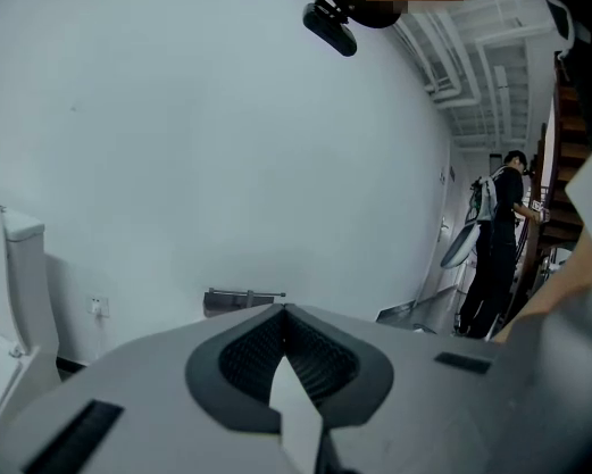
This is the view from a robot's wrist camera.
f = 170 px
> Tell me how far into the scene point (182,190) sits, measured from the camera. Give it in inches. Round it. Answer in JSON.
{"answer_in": 17}
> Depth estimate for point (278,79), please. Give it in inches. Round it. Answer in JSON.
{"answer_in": 19}
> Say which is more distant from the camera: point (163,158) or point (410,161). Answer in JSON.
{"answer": "point (410,161)"}
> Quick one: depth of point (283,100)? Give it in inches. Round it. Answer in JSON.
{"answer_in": 21}
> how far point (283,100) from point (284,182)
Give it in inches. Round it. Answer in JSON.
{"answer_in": 13}
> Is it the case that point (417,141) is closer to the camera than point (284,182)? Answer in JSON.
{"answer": false}
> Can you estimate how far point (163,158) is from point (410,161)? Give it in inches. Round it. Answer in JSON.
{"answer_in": 58}
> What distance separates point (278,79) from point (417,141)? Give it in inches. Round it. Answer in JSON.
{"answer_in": 49}
